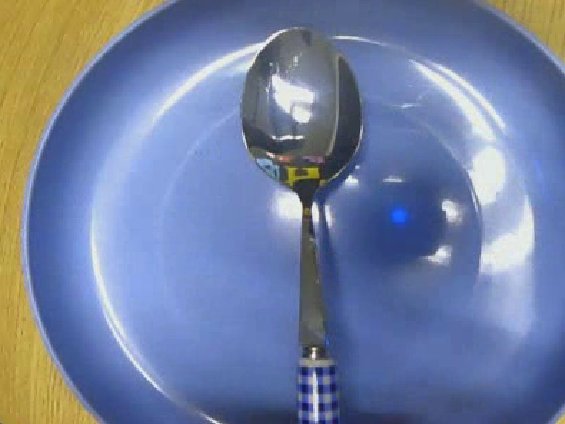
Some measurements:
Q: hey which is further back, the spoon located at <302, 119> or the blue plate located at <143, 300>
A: The blue plate.
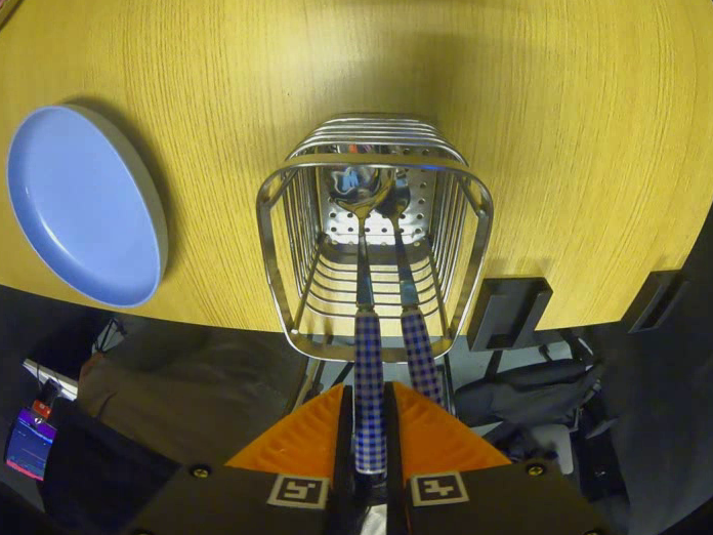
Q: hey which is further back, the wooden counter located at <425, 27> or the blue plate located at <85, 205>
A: The blue plate.
